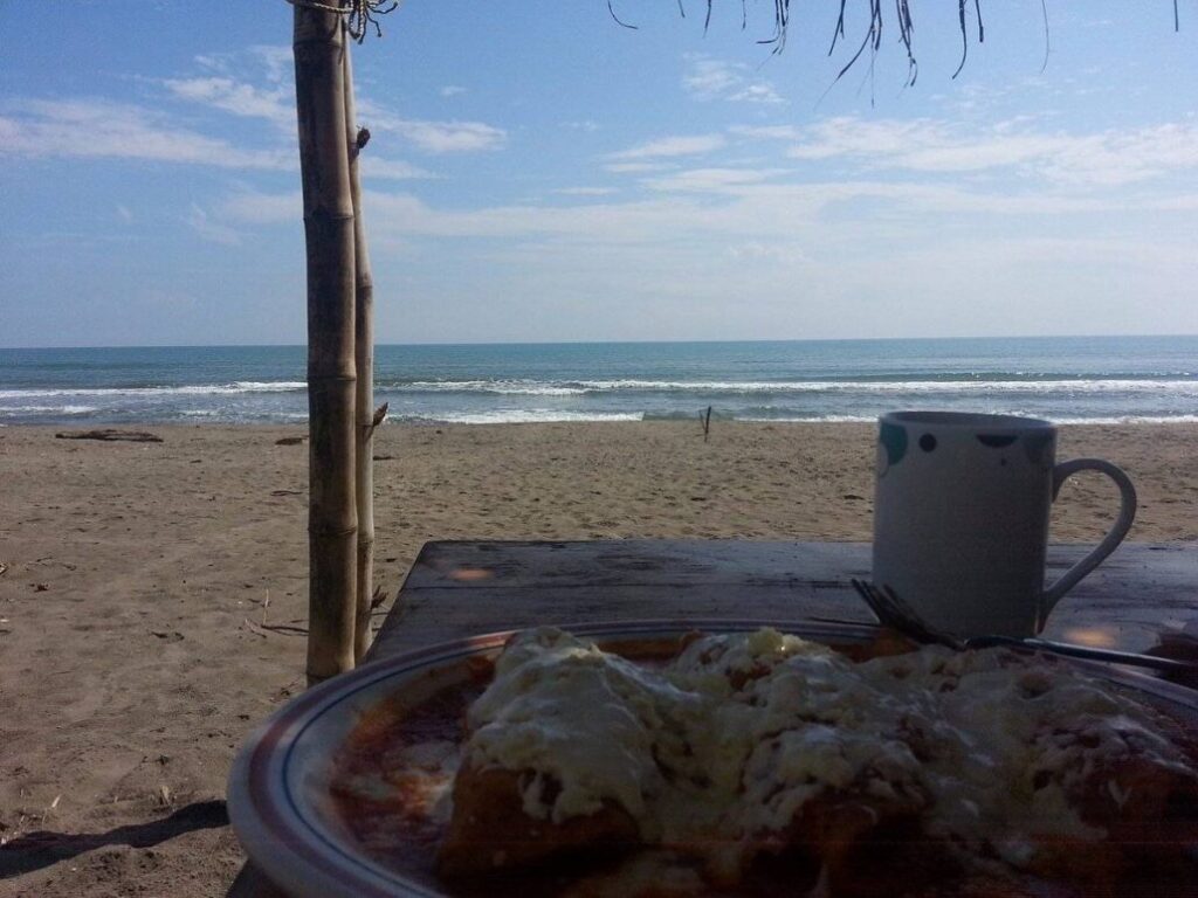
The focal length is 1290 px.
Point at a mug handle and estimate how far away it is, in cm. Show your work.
Location: (1106, 540)
Endpoints: (1041, 627), (1110, 463)
Size in the image = sqrt((1110 - 1041)^2 + (627 - 463)^2) = 178 px
Actual size ≈ 8.2 cm
Distance = focal length * actual size / size in the image = 1290 * 8.2 / 178 = 59.4 cm
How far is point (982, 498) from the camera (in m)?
0.566
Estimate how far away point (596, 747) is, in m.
0.388
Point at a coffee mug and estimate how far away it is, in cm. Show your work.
Location: (977, 517)
Endpoints: (886, 414), (1053, 606)
Size in the image = sqrt((1053 - 886)^2 + (606 - 414)^2) = 254 px
Actual size ≈ 11.4 cm
Distance = focal length * actual size / size in the image = 1290 * 11.4 / 254 = 57.9 cm
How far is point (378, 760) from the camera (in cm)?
43.8
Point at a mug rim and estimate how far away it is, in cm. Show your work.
Location: (965, 419)
Endpoints: (880, 416), (1055, 426)
Size in the image = sqrt((1055 - 880)^2 + (426 - 416)^2) = 175 px
Actual size ≈ 8.2 cm
Distance = focal length * actual size / size in the image = 1290 * 8.2 / 175 = 60.4 cm
